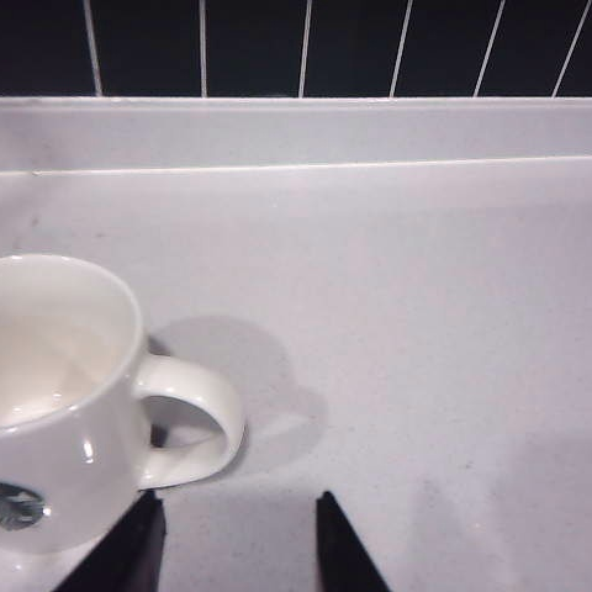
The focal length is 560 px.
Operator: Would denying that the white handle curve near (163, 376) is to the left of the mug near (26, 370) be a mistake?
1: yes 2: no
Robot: 2
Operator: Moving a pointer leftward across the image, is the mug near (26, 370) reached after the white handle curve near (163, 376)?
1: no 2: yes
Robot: 2
